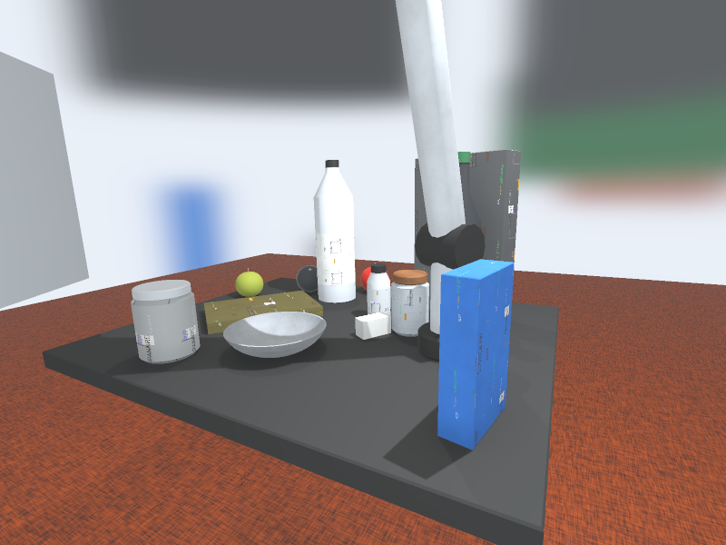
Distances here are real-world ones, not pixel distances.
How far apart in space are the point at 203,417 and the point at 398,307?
330 millimetres

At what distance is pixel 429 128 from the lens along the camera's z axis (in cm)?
46.7

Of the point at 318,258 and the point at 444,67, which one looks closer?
the point at 444,67

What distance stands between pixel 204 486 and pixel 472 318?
1.427 meters

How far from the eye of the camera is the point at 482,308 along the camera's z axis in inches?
13.02

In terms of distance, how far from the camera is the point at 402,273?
0.633 meters

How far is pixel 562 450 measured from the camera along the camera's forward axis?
1503mm

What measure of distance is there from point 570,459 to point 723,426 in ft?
2.571

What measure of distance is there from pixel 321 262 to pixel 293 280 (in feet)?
0.876

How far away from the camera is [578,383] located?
2.011 m

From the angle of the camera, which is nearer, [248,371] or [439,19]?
[439,19]

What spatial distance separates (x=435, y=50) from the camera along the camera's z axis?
0.437 m

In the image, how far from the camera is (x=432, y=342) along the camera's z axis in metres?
0.537

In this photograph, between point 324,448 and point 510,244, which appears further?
point 510,244

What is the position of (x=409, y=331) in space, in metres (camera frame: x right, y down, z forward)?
(0.078, 0.099, 0.628)

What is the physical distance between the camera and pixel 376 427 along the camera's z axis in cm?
39.1

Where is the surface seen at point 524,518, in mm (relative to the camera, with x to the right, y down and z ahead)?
(120, 182, 279)
